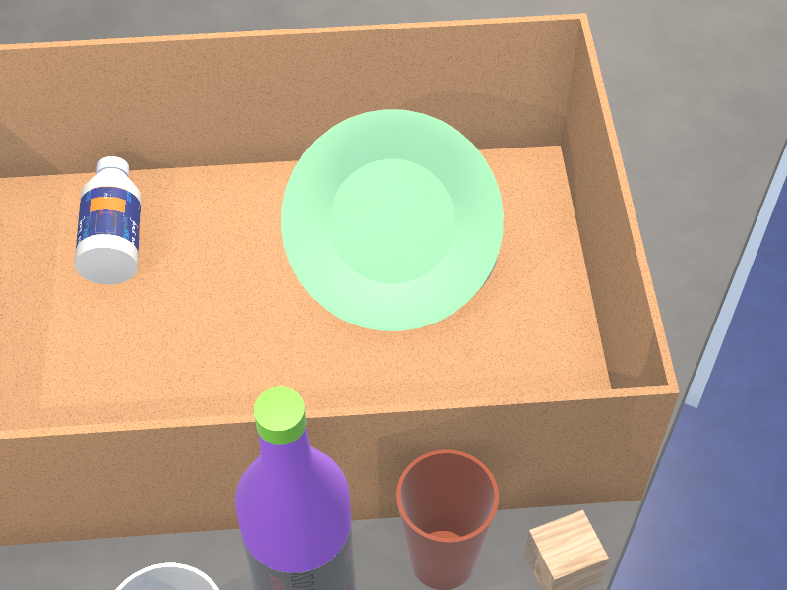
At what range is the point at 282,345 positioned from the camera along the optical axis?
1117mm

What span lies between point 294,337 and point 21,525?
0.936ft

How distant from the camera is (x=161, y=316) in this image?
1136mm

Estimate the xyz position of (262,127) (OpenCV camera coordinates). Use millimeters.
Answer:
(-126, -161, 1204)

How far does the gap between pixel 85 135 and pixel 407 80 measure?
313 millimetres

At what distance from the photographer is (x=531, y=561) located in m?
0.990

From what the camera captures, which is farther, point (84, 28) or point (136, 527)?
point (84, 28)

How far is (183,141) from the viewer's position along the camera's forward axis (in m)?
1.211

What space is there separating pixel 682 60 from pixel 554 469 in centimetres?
55.7

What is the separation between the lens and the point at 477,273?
1.113 m

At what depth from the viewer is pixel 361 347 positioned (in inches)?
43.94

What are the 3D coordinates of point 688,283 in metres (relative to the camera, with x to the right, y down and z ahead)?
(0.273, -0.010, 1.160)

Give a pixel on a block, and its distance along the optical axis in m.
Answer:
[566, 554], 0.956 m

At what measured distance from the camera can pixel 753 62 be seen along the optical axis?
4.365ft

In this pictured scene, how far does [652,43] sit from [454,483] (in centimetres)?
61.5

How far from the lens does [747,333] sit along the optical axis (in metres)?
2.221

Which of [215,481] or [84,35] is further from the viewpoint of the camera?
[84,35]

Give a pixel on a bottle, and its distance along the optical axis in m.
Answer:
(108, 225), 1.127 m

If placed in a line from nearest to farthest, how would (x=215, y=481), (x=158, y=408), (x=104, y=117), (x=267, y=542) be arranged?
(x=267, y=542)
(x=215, y=481)
(x=158, y=408)
(x=104, y=117)
